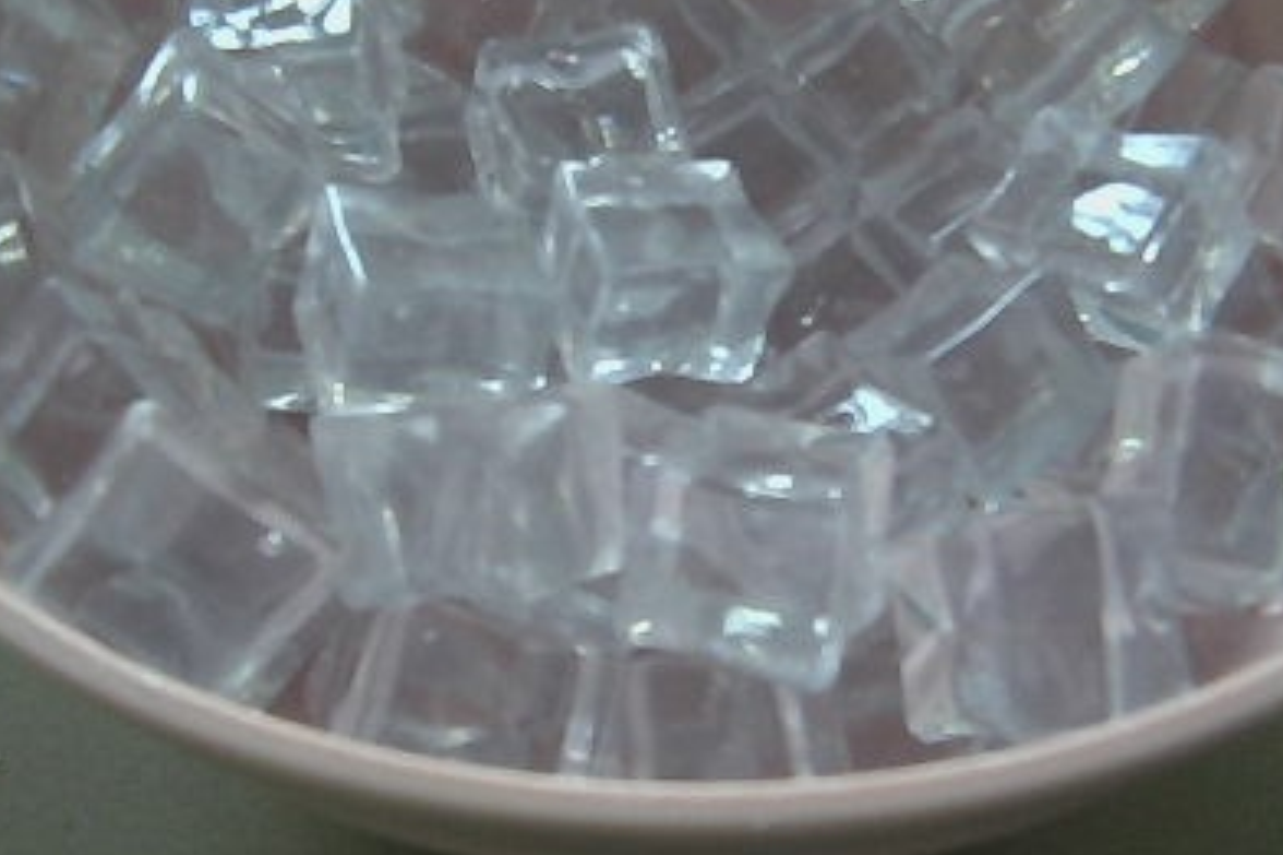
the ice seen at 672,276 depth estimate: 18cm
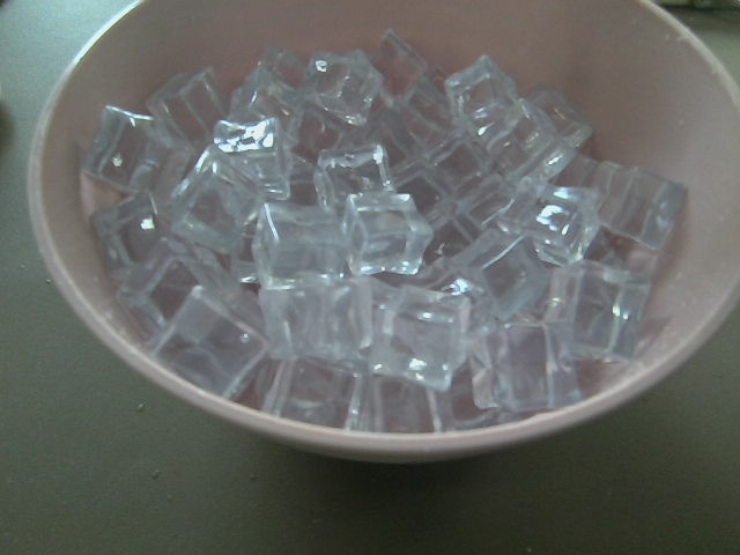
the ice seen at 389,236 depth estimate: 17cm
